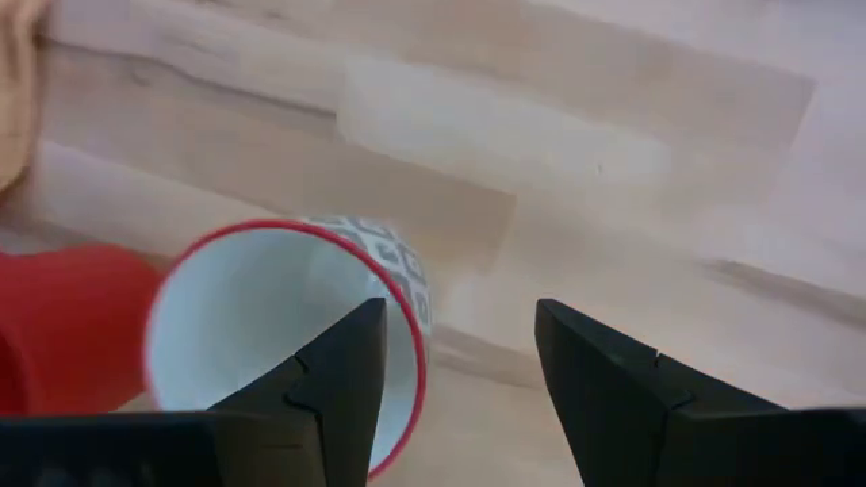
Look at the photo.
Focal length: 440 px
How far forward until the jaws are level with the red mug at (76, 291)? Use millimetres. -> 67 mm
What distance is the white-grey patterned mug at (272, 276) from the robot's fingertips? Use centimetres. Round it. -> 7 cm
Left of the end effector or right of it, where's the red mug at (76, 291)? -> left
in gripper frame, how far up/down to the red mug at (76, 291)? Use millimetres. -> 27 mm down
